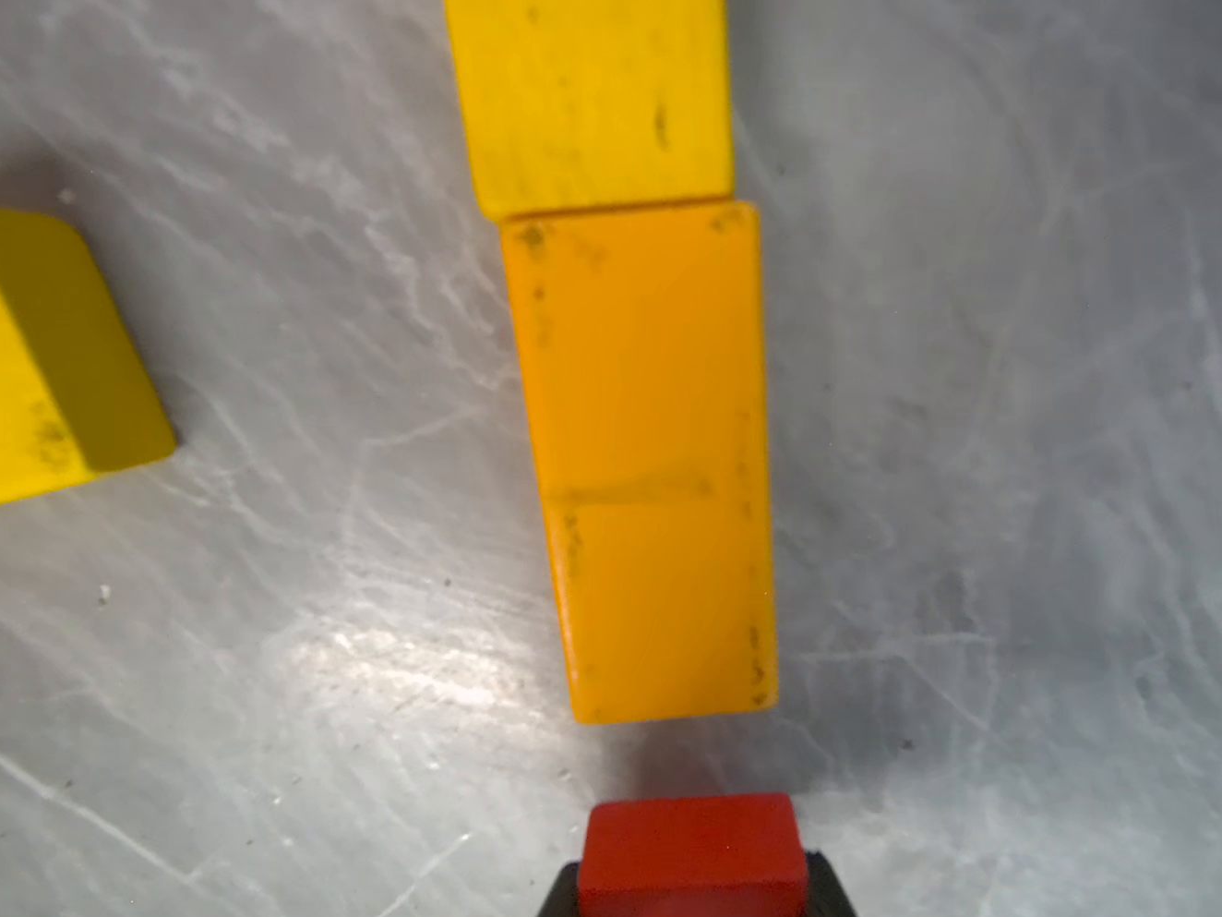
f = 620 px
Width of the small amber block near (637, 293) please.
1. 0.4 cm 2. 2.8 cm 3. 1.5 cm 4. 0.8 cm
2
Whats the length of the small amber block near (637, 293)
1. 22.8 cm 2. 11.7 cm 3. 6.0 cm
3
Please report the distance between the lens and the red cube.
1. 8.3 cm 2. 4.9 cm
1
